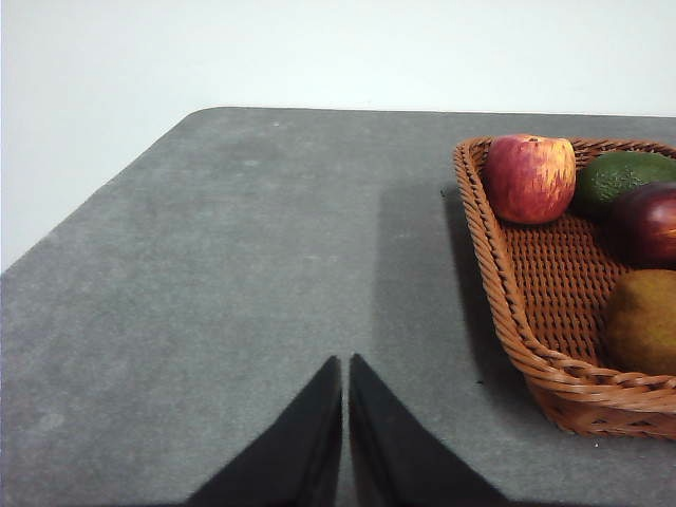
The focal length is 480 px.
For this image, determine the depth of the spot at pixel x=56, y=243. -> 392 millimetres
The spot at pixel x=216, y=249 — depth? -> 385 millimetres
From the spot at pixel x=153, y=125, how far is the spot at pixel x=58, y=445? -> 601 millimetres
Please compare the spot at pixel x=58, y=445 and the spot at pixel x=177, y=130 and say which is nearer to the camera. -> the spot at pixel x=58, y=445
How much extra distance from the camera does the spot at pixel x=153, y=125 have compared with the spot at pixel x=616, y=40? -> 97 millimetres
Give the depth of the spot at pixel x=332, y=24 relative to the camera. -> 648 millimetres
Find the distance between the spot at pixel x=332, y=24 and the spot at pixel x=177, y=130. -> 251 millimetres
